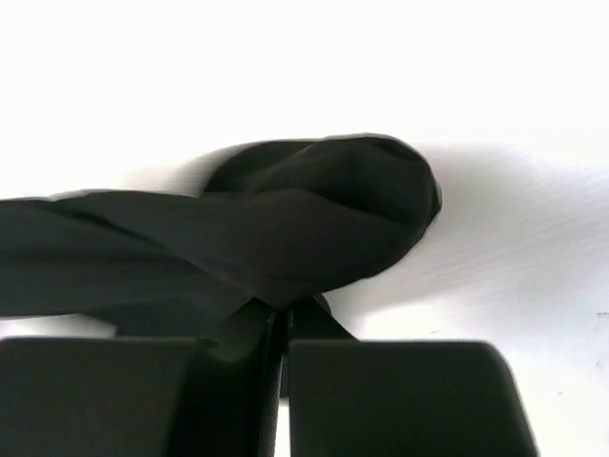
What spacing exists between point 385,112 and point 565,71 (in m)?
0.108

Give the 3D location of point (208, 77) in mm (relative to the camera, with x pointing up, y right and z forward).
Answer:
(138, -84, 325)

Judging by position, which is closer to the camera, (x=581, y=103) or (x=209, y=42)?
(x=581, y=103)

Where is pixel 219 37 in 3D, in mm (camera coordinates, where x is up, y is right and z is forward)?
(164, -71, 308)

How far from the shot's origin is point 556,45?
21.2 centimetres

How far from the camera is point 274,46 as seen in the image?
0.950 ft

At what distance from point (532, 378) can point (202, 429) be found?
0.309 m

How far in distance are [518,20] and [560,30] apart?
0.077 ft

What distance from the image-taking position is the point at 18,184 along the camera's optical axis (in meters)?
0.535

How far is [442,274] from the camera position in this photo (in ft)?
0.934

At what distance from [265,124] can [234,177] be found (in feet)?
0.185

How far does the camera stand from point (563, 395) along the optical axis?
268 millimetres

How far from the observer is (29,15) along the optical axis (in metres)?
0.410

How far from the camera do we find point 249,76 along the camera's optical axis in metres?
0.308

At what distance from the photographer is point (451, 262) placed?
27.9cm

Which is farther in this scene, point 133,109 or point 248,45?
point 133,109

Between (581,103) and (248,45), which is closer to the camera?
(581,103)
